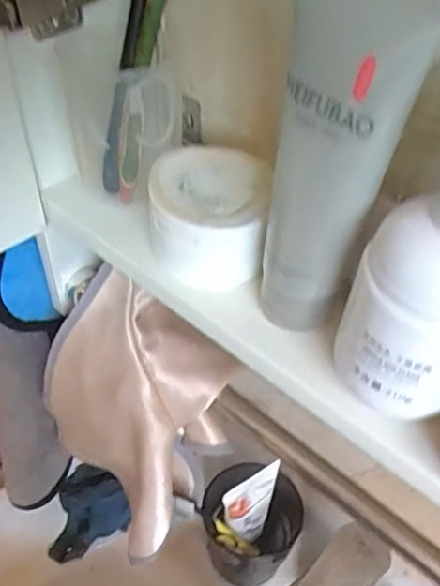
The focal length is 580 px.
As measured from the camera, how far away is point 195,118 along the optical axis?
0.384m

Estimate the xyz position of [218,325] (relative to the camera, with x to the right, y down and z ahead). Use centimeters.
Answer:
(-0.1, 1.7, 29.0)

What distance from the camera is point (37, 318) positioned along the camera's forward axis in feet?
1.388

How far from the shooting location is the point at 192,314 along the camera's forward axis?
297 mm

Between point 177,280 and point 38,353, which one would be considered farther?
point 38,353

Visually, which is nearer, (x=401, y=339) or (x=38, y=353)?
(x=401, y=339)

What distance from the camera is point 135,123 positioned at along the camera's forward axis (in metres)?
0.299

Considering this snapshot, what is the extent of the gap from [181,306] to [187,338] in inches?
2.91

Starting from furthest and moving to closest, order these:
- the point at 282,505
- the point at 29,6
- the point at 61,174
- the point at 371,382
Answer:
the point at 282,505 > the point at 61,174 > the point at 29,6 > the point at 371,382

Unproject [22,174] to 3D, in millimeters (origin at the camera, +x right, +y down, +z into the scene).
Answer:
(-109, -64, 329)

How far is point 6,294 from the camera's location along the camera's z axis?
15.23 inches

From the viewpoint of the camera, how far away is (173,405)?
35.5 centimetres

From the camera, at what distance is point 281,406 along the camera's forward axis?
483 mm

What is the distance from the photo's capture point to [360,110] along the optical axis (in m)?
0.199

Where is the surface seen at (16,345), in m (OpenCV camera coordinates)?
(-0.149, 0.039, 0.422)

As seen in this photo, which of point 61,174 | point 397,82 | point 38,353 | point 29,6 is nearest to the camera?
point 397,82

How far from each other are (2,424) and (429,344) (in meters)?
0.380

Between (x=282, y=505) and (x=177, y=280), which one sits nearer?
(x=177, y=280)

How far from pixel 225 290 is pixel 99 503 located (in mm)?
343

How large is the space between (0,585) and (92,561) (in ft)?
0.278

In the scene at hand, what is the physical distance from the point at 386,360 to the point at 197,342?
170 millimetres

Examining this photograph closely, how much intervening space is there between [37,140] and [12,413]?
0.245m

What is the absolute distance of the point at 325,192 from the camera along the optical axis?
8.90 inches
